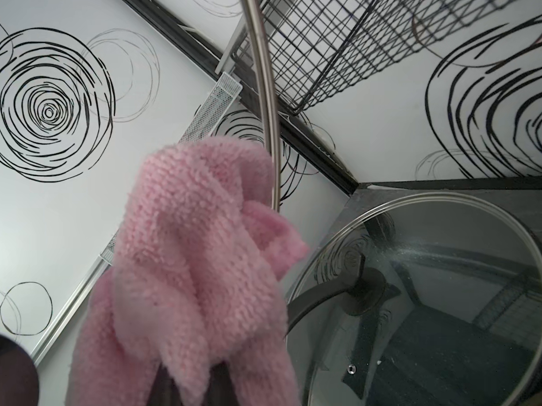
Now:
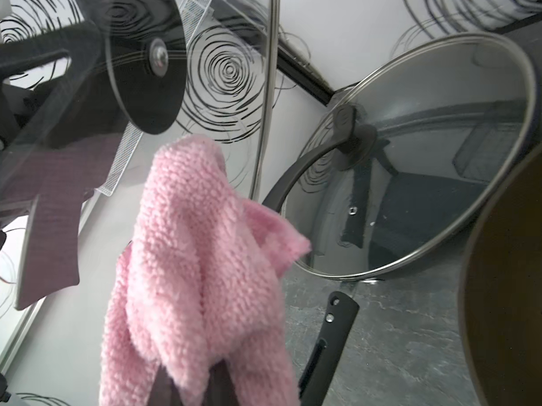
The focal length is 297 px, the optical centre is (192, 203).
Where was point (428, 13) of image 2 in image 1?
[455, 143]
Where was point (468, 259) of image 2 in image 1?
out of view
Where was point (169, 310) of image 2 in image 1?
moved
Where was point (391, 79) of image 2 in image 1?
[410, 213]
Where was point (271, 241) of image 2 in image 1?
moved
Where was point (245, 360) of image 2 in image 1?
moved
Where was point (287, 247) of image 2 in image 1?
moved
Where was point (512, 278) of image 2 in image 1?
out of view
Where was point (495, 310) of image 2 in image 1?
out of view
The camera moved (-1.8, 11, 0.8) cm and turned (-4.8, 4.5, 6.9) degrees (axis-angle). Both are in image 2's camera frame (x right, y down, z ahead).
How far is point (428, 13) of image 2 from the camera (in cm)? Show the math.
In image 1: (455, 143)
Lens distortion: small, but non-square pixels can throw off triangulation
Depth by eye ~ 46.9 cm
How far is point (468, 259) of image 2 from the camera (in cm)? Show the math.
In image 1: out of view, so can't triangulate
Depth by eye ~ 22.5 cm
